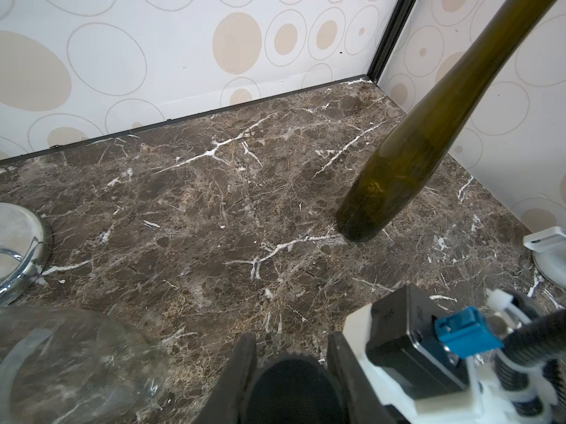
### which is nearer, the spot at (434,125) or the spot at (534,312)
The spot at (534,312).

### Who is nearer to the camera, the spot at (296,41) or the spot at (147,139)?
The spot at (147,139).

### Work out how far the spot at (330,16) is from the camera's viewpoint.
0.522 m.

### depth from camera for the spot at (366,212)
0.336 m.

